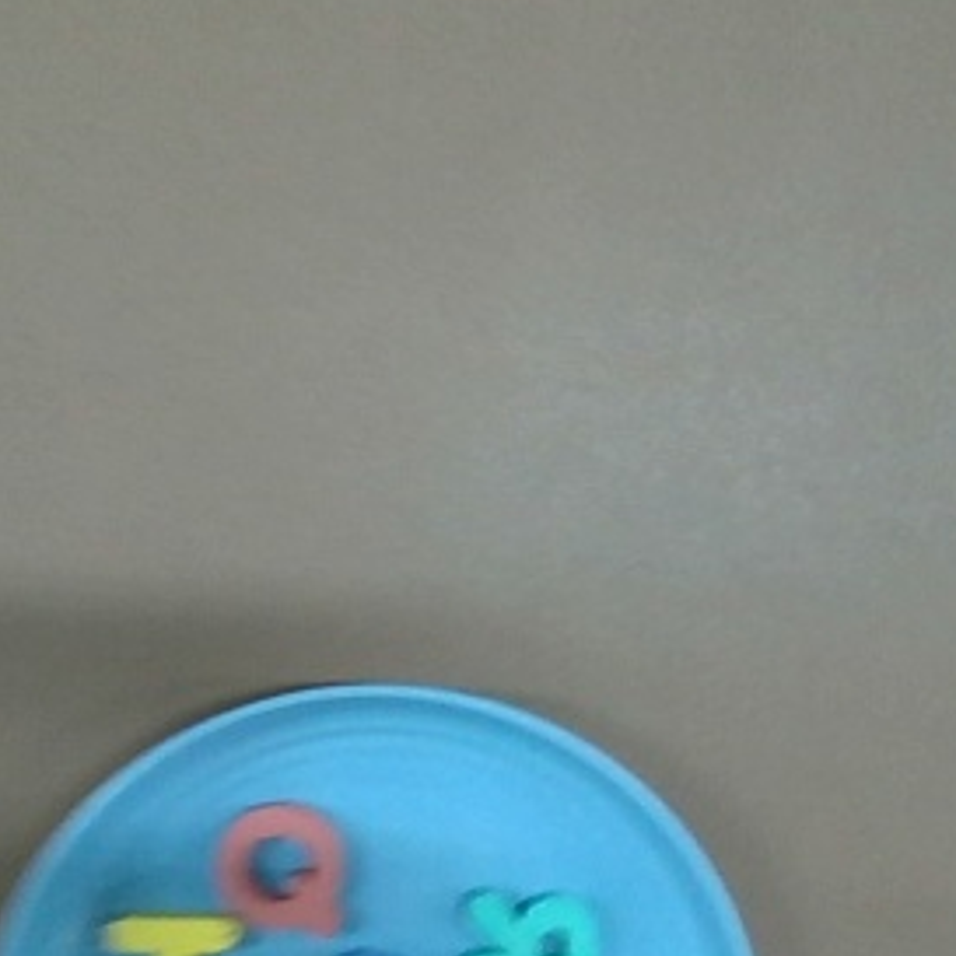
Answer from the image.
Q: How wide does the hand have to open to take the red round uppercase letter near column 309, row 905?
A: 3.3 centimeters
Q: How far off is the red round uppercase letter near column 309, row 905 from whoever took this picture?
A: 35.1 centimeters
